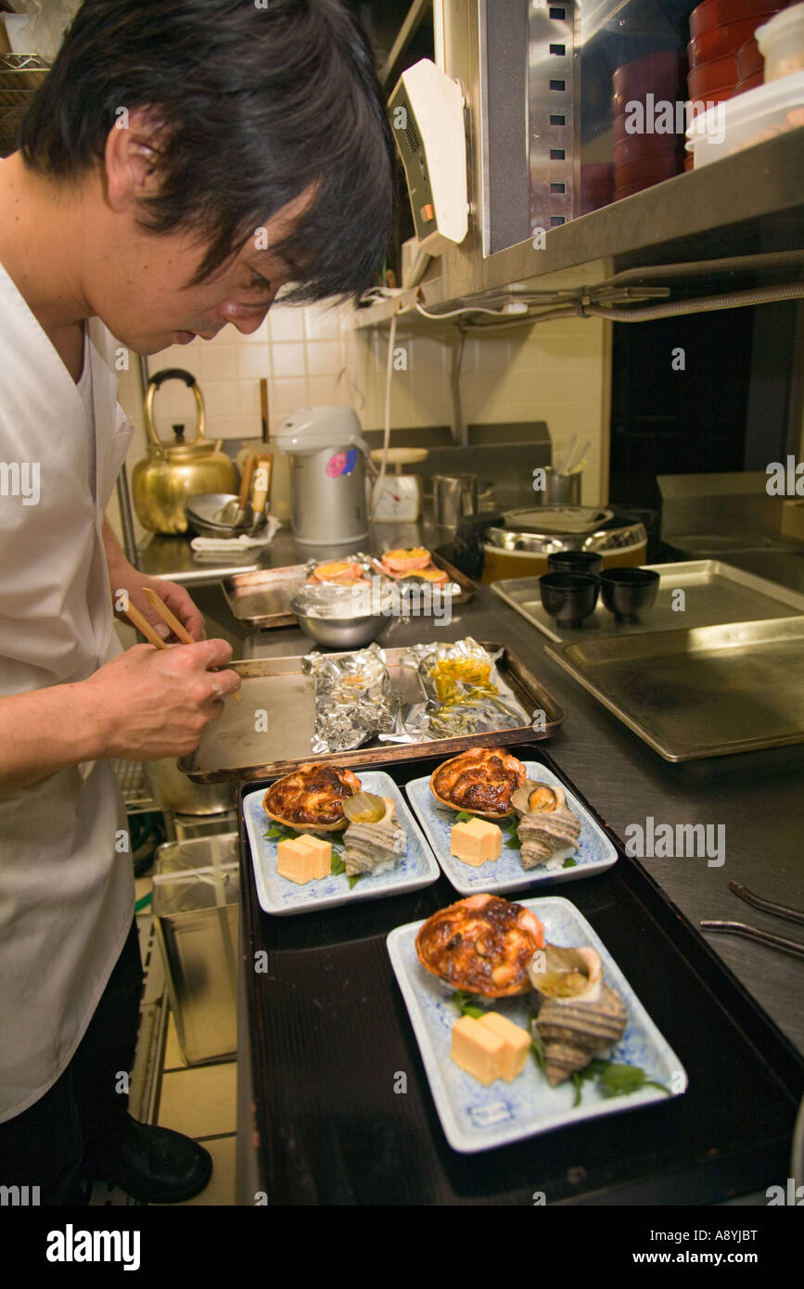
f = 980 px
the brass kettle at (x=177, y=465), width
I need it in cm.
~21.9 centimeters

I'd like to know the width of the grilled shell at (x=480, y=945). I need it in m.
~0.102 meters

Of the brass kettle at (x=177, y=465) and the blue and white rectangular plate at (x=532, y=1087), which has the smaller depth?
The blue and white rectangular plate

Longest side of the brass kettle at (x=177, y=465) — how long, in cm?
~36.1 centimeters

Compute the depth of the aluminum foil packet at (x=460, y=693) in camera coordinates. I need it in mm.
~1219 millimeters

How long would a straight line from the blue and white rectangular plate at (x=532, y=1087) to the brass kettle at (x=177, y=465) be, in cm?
~170.8 centimeters

